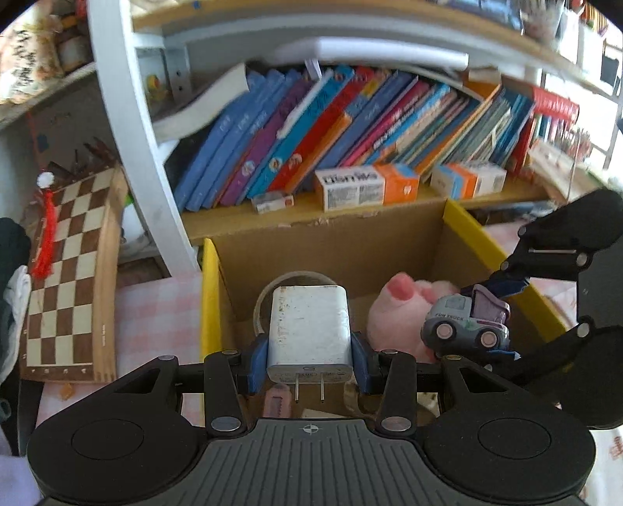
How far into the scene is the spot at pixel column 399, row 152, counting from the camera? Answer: 41.8 cm
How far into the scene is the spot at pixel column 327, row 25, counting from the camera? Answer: 30.3 cm
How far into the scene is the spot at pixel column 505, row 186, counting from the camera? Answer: 45.5 cm
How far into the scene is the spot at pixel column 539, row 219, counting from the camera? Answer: 14.3 cm
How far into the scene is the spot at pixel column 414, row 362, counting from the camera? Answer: 9.2 cm
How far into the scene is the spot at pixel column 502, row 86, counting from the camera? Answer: 42.3 cm
